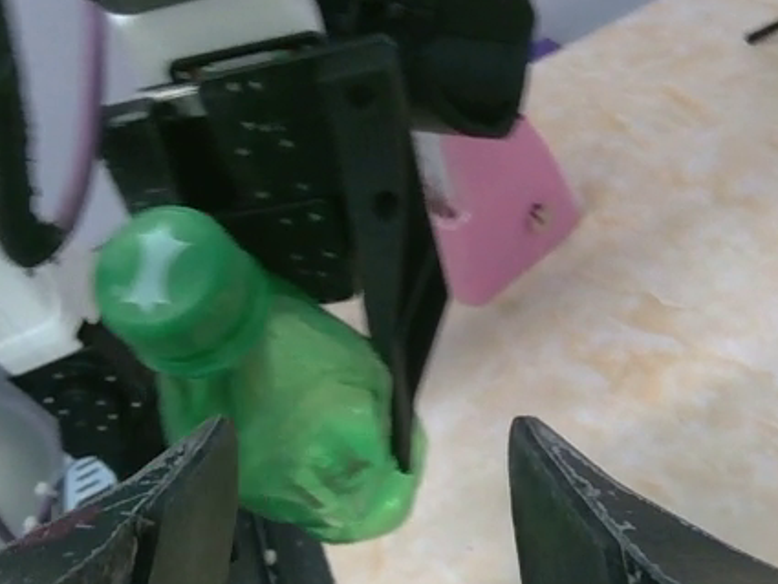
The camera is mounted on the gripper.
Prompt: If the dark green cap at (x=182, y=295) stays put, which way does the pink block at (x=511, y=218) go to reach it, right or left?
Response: Left

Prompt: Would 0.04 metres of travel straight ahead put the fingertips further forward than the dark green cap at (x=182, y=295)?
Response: Yes

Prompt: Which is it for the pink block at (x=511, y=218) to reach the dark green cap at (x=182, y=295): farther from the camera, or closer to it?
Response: Closer

